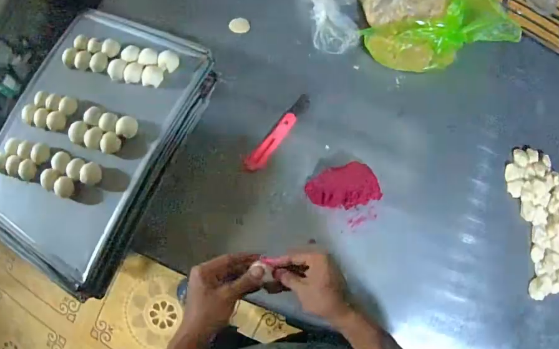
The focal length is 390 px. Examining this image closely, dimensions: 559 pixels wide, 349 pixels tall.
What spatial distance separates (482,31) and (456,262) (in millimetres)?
475

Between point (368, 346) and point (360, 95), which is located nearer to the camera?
point (368, 346)

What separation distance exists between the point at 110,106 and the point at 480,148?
718mm

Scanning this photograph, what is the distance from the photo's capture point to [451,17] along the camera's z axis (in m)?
0.686

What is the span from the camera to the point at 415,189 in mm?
691

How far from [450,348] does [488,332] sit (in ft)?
0.290

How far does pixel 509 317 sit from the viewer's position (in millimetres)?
626

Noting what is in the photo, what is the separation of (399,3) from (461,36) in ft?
0.484

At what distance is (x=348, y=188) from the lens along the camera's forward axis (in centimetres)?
69.1

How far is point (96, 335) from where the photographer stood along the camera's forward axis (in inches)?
51.78

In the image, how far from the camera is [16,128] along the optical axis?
0.597 meters

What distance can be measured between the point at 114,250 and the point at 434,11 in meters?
0.775

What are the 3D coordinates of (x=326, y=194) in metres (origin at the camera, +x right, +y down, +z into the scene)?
(0.084, 0.036, 0.687)

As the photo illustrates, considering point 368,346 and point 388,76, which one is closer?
point 368,346

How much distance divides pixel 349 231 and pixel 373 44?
1.187 feet

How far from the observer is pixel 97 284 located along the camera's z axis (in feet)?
1.954

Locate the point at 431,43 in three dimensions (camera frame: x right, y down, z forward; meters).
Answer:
(0.300, -0.258, 0.685)

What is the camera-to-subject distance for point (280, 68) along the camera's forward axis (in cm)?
74.0

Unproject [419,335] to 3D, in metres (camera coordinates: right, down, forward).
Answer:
(0.257, 0.295, 0.625)

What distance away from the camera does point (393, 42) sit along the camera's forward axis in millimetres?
692
